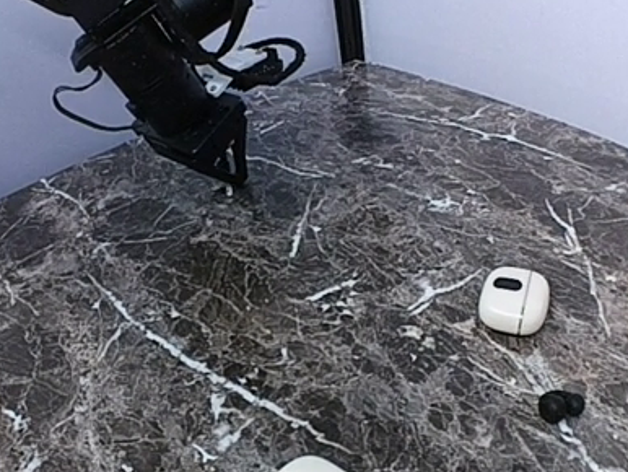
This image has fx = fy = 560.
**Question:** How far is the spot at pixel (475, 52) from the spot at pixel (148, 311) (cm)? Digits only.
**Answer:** 55.3

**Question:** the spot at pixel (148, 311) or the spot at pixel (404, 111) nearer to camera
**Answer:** spot at pixel (148, 311)

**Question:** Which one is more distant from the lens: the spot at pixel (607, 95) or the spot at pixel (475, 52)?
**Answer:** spot at pixel (475, 52)

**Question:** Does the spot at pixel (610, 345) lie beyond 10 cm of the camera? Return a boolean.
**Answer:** true

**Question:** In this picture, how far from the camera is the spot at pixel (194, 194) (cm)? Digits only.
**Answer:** 54.1

